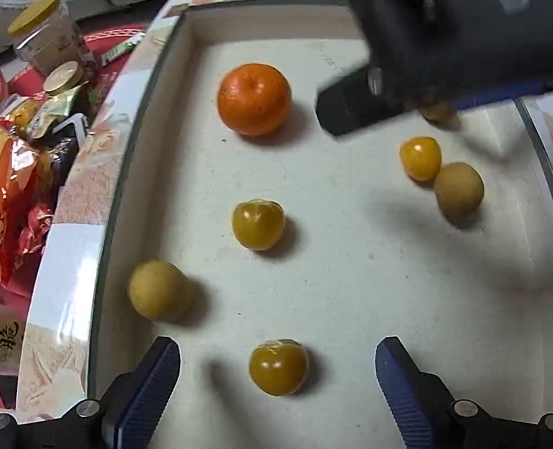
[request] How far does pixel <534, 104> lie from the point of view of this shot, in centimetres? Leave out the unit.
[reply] 18.9
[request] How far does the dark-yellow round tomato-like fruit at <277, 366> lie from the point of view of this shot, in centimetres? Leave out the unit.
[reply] 11.0
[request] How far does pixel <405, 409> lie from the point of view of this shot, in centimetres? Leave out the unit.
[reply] 7.9
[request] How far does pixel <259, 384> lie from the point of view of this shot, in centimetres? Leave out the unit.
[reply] 11.2
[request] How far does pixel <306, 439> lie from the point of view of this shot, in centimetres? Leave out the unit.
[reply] 11.5
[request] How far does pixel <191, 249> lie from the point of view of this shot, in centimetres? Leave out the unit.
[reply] 15.2
